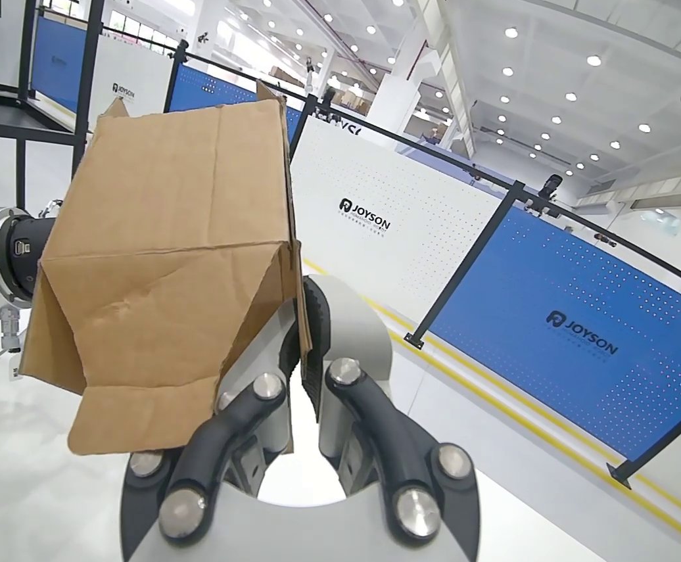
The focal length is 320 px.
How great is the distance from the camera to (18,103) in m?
0.718

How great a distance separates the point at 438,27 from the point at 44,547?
204.64 inches

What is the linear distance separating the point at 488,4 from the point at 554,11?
2.411ft

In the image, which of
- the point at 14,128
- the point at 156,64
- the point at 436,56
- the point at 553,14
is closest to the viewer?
the point at 14,128

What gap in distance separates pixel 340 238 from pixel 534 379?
1532mm

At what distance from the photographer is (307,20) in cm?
472.6

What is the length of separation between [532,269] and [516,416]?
33.70 inches

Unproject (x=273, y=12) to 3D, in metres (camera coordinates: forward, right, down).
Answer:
(4.674, -1.059, -4.177)

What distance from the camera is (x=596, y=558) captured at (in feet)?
1.604

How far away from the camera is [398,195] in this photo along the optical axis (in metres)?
2.104

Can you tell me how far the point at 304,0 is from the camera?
433.9cm

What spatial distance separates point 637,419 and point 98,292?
2524mm

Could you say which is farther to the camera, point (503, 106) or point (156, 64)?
point (503, 106)

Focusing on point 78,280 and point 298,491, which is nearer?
point 78,280

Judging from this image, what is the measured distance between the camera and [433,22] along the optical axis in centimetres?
375.6

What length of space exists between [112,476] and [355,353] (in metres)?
0.359

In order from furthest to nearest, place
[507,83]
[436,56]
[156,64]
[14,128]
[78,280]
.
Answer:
[507,83] > [436,56] > [156,64] > [14,128] > [78,280]

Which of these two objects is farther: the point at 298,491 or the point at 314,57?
the point at 314,57

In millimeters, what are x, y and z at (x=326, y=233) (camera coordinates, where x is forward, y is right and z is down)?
(2400, -138, -335)

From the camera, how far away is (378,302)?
92.51 inches

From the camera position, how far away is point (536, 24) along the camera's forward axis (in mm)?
3626

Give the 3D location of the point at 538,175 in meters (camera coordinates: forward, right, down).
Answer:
(6.030, 3.600, -1.918)

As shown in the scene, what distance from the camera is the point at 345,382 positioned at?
3.20 inches
